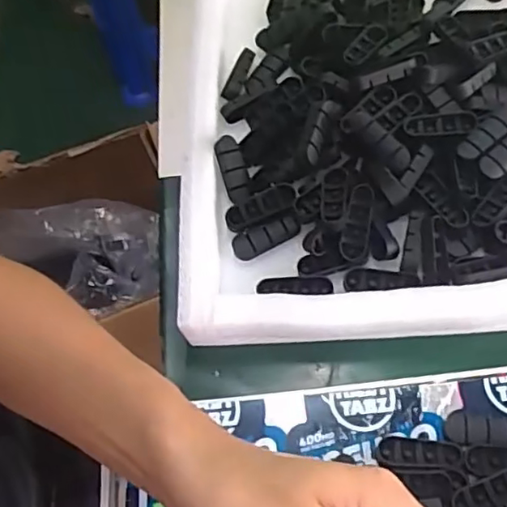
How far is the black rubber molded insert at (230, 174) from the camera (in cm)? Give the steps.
Opposite edges: (222, 136), (243, 202)
Real size: about 4.7 cm
Size in pixels = sqrt((243 - 222)^2 + (202 - 136)^2) = 69 px
Focal length: about 590 px
Depth = focal length * real size / size in pixels = 590 * 4.7 / 69 = 40.2 cm
